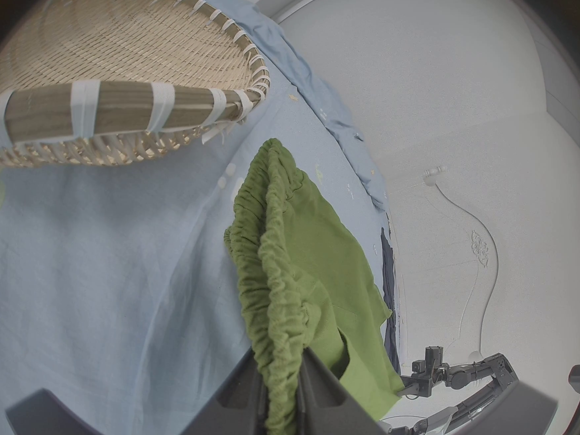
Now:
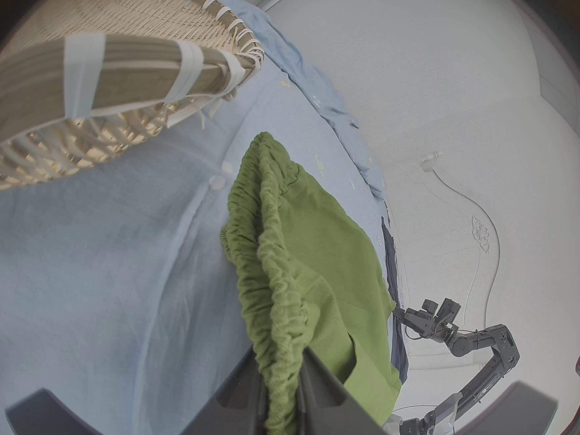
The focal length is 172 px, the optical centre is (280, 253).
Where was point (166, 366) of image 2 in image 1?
[174, 318]
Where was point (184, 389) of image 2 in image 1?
[185, 341]
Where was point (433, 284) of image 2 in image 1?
[430, 296]
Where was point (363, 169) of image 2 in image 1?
[365, 180]
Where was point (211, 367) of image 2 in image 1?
[210, 327]
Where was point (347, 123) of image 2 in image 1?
[352, 136]
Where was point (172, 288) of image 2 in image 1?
[188, 258]
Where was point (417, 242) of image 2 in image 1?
[417, 254]
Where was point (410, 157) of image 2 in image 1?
[414, 171]
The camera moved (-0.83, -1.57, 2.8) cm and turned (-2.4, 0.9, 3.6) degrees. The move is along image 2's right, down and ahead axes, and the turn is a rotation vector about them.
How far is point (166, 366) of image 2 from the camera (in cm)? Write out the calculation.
Match in image 1: (174, 318)
Lens distortion: too large to triangulate
Depth: about 6.7 cm
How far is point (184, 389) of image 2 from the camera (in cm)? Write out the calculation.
Match in image 1: (185, 341)
Lens distortion: too large to triangulate
Depth: about 6.9 cm
